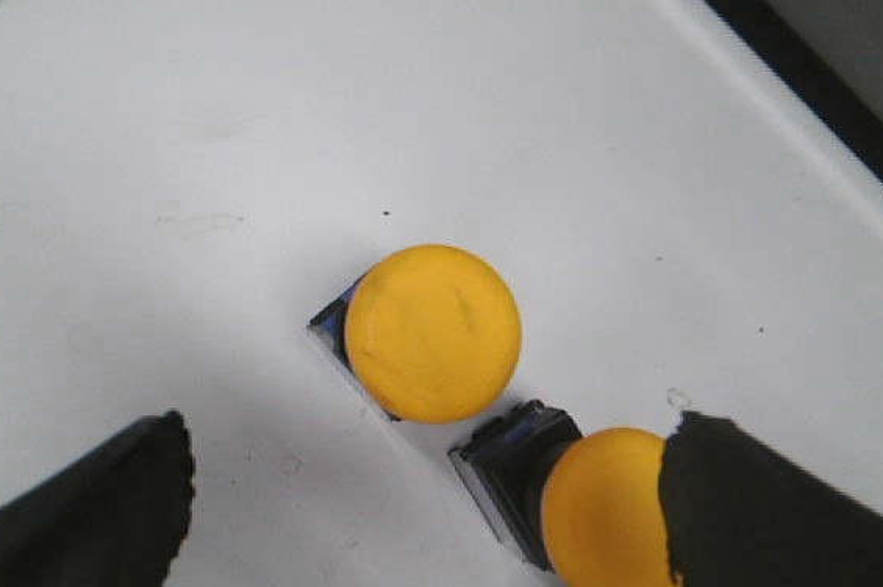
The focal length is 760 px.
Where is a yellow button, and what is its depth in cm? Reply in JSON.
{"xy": [432, 316], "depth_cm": 16.2}
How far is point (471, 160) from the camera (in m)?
0.247
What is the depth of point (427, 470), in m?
0.232
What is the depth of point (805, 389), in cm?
26.7
